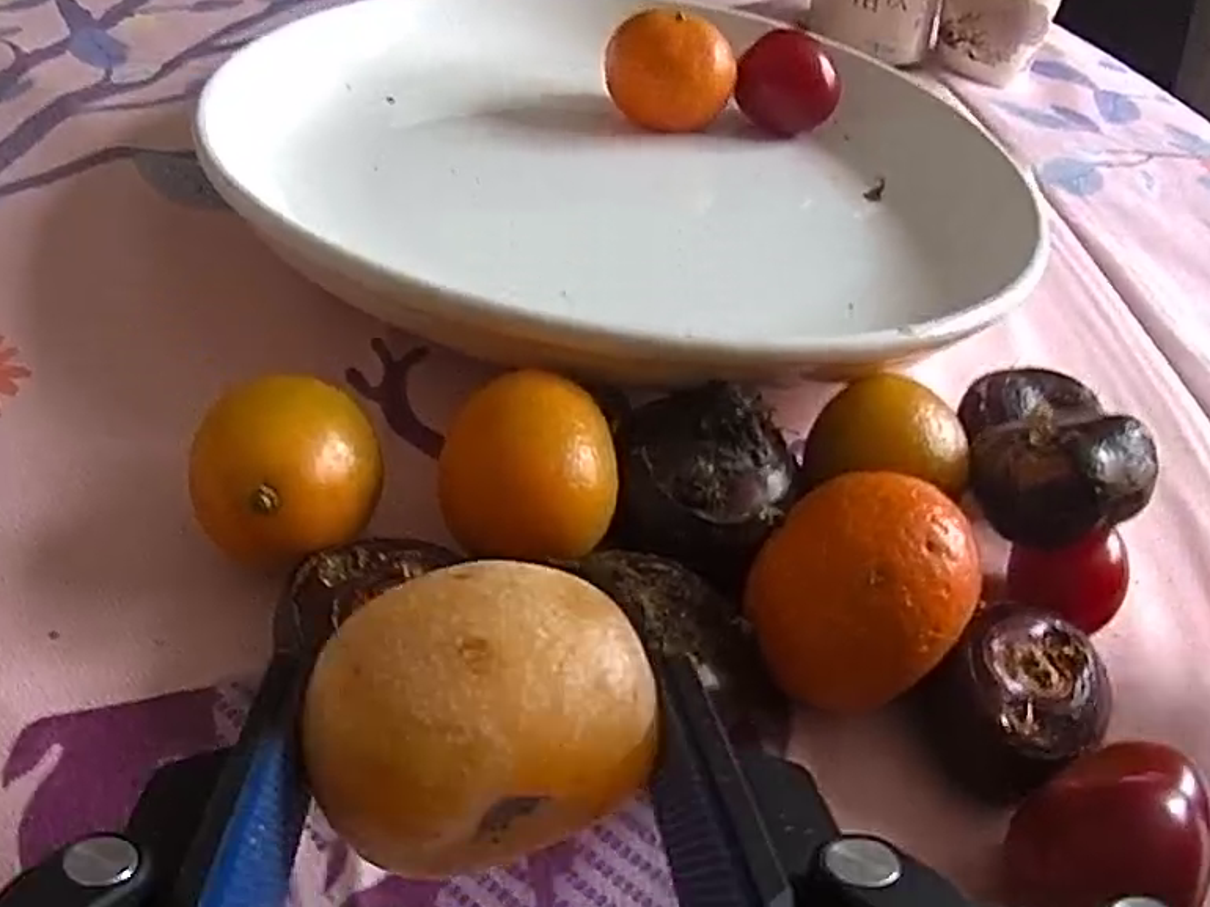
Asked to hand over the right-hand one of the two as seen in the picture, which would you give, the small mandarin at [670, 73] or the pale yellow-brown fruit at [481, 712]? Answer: the small mandarin
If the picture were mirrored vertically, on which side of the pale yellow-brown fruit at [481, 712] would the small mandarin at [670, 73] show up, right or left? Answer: right
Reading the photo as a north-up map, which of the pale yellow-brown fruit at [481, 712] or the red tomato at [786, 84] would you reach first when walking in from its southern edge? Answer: the pale yellow-brown fruit
